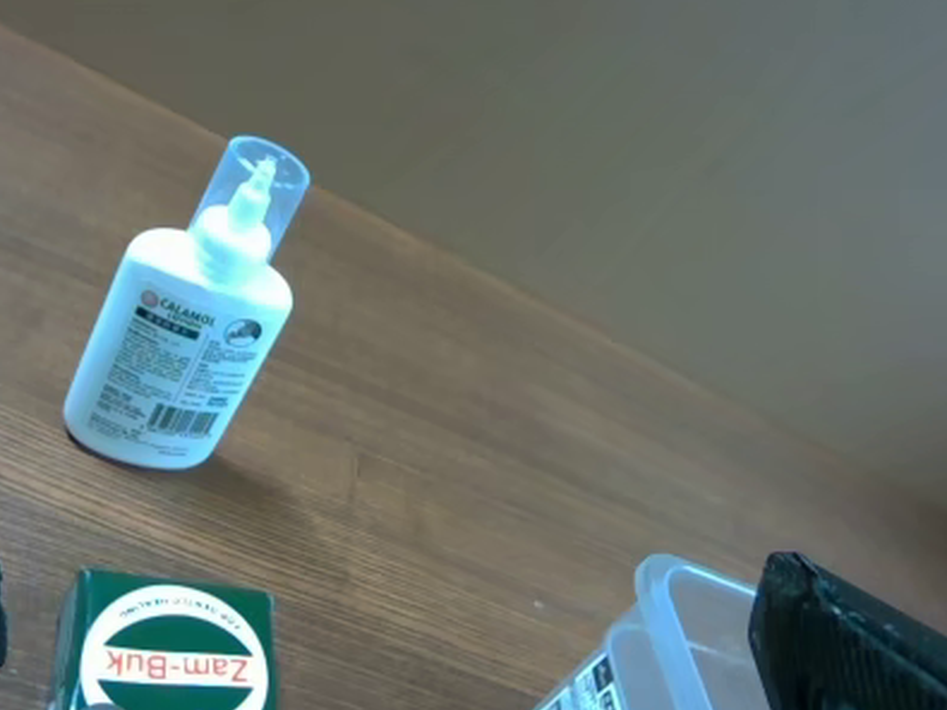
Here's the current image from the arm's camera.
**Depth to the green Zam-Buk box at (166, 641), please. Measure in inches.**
The camera is 9.2 in from the green Zam-Buk box at (166, 641).

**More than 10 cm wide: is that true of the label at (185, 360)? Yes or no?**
No

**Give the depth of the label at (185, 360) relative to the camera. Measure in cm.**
28.4 cm or so.

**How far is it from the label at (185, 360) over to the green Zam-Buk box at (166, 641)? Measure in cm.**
9.6 cm

